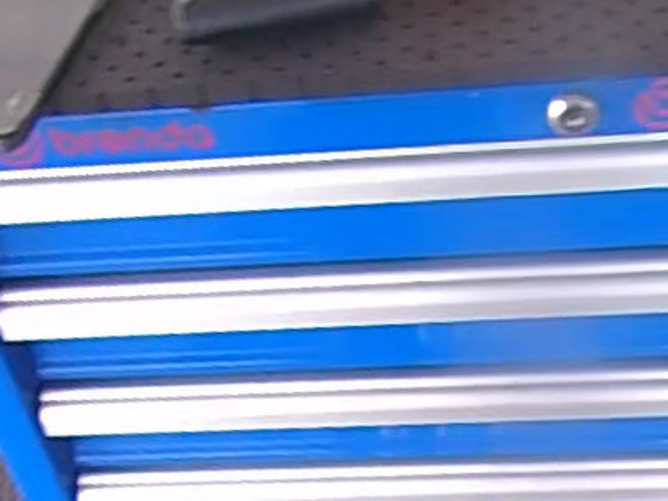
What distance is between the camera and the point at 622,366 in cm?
72.5

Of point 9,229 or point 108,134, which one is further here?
point 9,229

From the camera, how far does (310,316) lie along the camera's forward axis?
693 millimetres

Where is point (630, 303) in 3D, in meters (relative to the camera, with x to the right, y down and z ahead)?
(0.203, 0.036, 0.694)

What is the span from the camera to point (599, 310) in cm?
70.3

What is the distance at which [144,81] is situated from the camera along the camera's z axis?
1.477ft

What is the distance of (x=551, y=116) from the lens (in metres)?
0.44

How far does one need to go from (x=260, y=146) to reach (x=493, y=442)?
41.2 cm

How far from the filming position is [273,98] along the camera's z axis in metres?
0.44

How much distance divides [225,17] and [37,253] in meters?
0.20

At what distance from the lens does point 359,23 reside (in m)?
0.46

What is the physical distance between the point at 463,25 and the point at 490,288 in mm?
287

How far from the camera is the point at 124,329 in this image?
620mm

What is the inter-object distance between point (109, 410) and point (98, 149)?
23.0 centimetres

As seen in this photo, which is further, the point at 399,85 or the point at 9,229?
the point at 9,229

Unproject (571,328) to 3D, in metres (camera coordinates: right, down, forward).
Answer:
(0.169, 0.055, 0.725)

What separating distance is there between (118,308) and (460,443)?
311mm

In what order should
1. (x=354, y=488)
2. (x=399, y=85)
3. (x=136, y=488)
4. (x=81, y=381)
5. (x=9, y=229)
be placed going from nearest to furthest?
(x=399, y=85), (x=9, y=229), (x=81, y=381), (x=136, y=488), (x=354, y=488)

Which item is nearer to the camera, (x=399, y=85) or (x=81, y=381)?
(x=399, y=85)

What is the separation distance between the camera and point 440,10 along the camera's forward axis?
0.47m

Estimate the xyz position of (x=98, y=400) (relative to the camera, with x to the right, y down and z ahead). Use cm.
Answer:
(-14.5, 9.2, 63.6)

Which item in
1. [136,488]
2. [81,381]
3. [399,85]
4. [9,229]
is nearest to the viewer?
[399,85]

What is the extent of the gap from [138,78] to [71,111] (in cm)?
3.3
